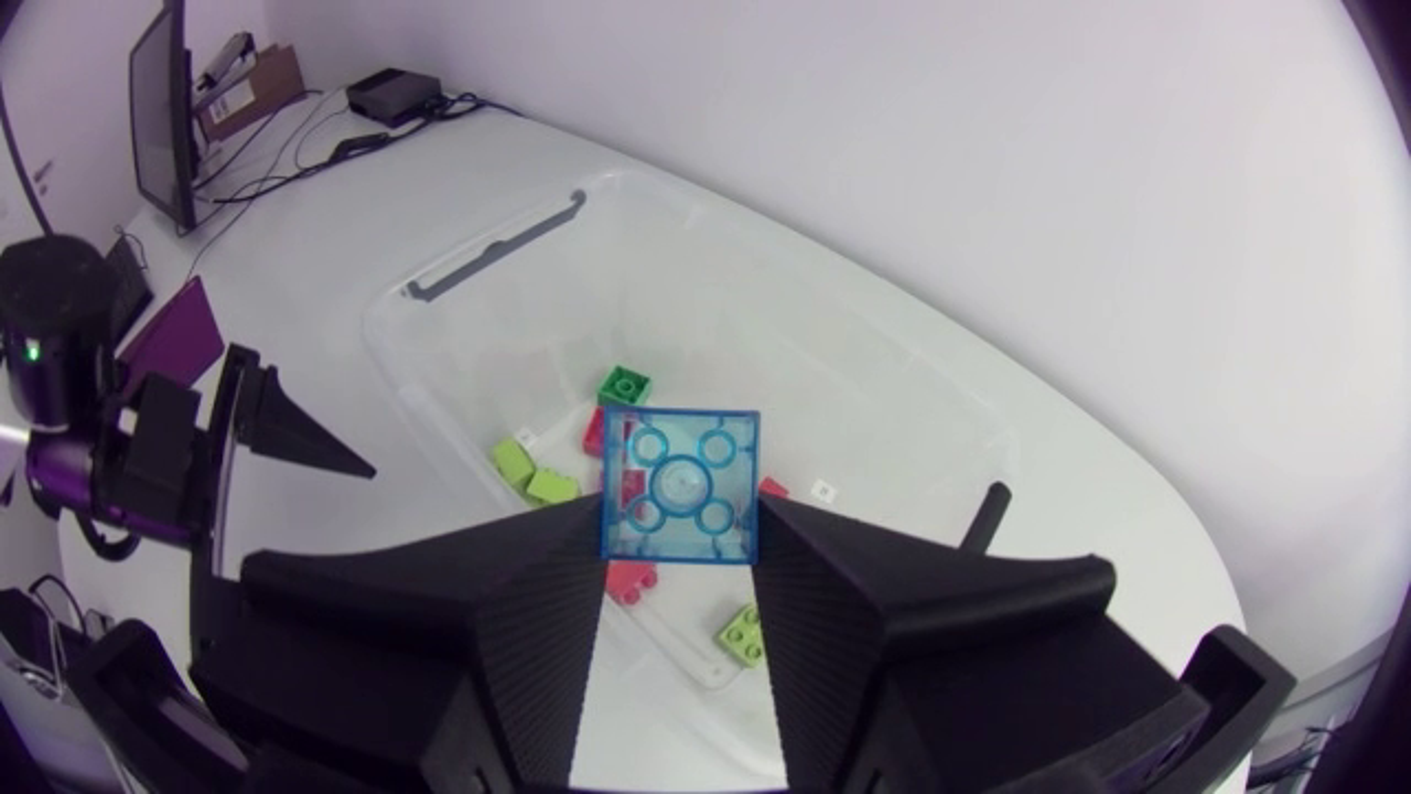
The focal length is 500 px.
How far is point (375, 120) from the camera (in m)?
0.721
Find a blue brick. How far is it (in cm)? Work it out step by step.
Location: (682, 490)
Edges: (601, 482), (758, 488)
Size in the image = sqrt((758 - 601)^2 + (488 - 482)^2) = 157 px
Physical size: about 3.1 cm
Distance = focal length * physical size / size in the image = 500 * 3.1 / 157 = 9.9 cm
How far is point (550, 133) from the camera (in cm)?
67.3
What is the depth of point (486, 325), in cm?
28.0
